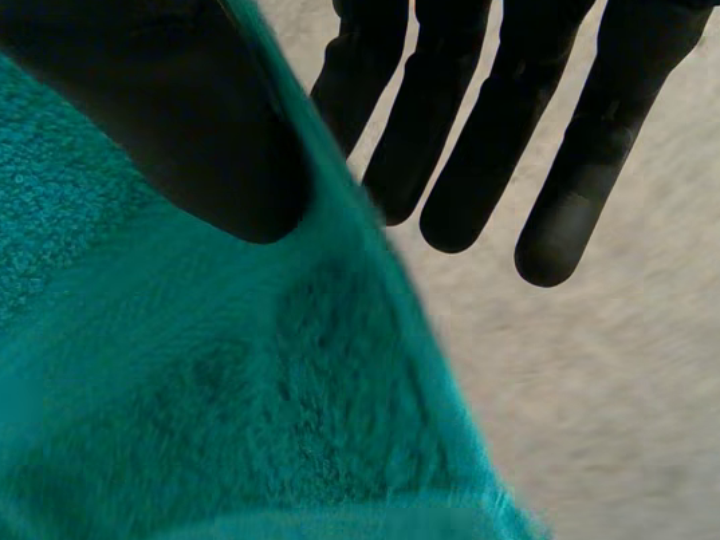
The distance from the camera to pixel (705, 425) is 55.8cm.
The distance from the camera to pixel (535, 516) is 62.6cm.
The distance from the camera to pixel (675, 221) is 54.1cm.
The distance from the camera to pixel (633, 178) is 54.7cm.
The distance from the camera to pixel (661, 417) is 57.0cm.
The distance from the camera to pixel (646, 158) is 54.2cm.
